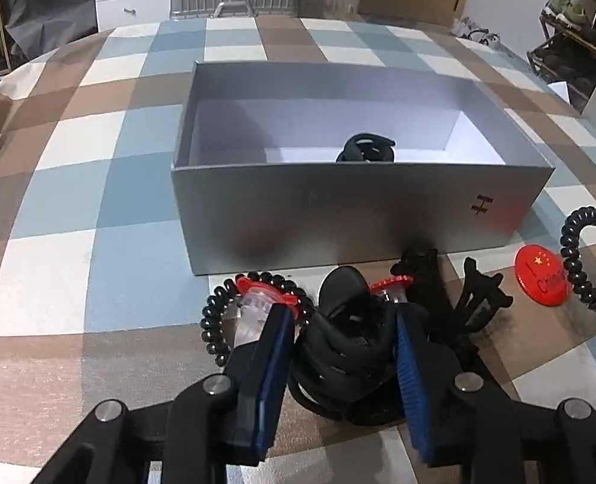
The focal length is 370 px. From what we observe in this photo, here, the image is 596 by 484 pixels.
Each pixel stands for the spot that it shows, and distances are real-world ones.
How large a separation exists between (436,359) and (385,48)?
0.419 m

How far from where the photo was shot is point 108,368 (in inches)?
5.47

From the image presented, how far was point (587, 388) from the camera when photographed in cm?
14.1

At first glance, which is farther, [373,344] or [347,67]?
[347,67]

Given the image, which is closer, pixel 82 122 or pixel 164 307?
pixel 164 307

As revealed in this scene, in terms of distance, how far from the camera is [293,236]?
0.162 m

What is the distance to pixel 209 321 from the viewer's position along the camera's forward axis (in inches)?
6.02

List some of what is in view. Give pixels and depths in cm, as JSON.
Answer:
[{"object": "grey open box", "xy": [360, 211], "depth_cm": 15.6}, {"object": "red round badge", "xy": [543, 277], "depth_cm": 18.1}]

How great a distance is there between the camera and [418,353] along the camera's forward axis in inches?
3.51

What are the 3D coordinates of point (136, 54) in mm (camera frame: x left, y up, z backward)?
(182, 199, -337)

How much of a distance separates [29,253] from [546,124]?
19.16 inches

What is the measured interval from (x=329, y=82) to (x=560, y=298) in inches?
7.48

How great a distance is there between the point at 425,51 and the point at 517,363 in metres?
0.416

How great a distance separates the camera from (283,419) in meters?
0.134

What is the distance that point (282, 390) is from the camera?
0.093 m

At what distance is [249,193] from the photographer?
13.9cm

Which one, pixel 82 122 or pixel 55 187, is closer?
pixel 55 187

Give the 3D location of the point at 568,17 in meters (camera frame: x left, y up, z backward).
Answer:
(-1.106, 0.947, -1.010)
